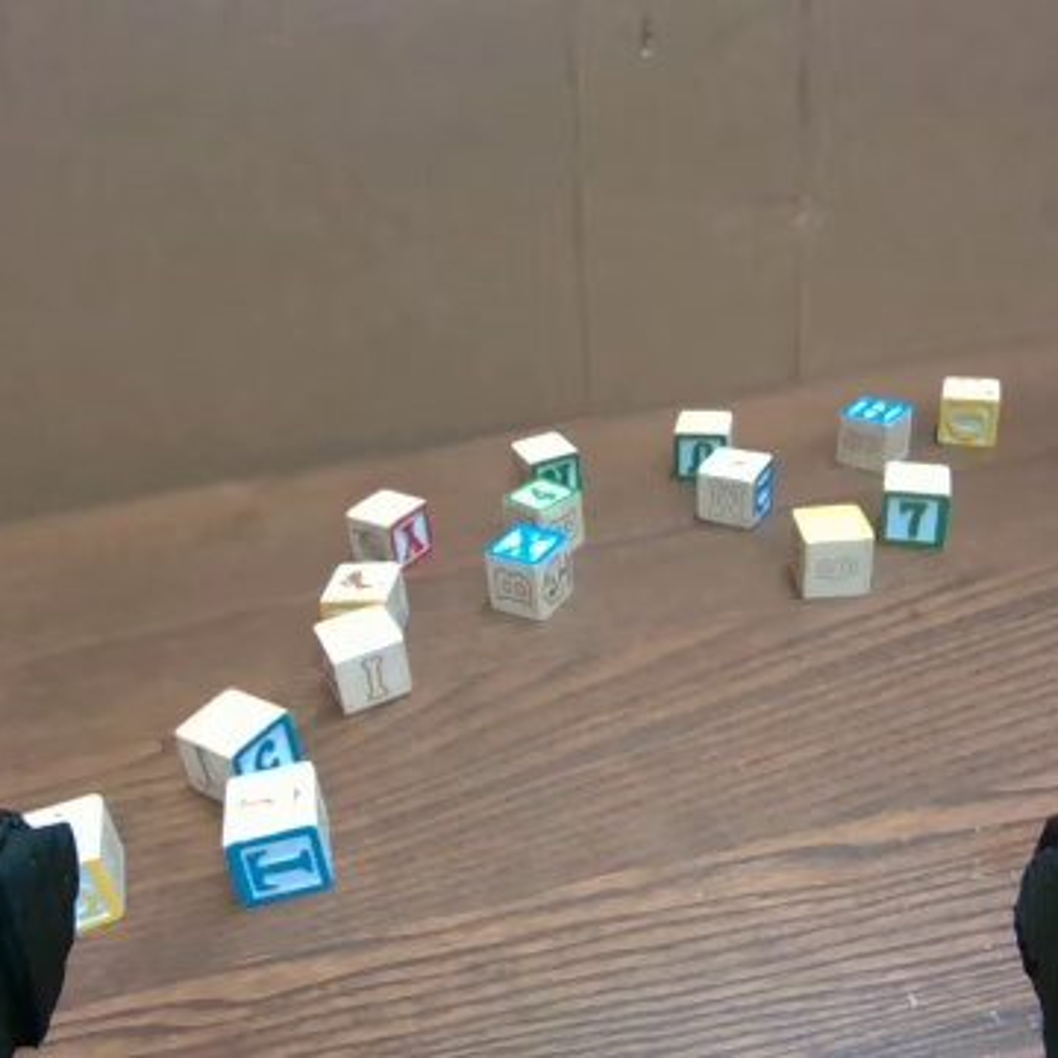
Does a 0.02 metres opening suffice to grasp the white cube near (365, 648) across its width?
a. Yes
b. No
b
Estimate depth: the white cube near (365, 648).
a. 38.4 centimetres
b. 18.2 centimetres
a
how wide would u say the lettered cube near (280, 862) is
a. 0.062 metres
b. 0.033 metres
b
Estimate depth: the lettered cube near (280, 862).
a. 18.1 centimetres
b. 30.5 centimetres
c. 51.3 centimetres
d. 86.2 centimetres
b
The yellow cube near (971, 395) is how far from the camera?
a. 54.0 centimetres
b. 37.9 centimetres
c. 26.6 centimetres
a
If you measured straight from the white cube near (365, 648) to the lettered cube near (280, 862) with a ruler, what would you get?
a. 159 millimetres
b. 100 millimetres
b
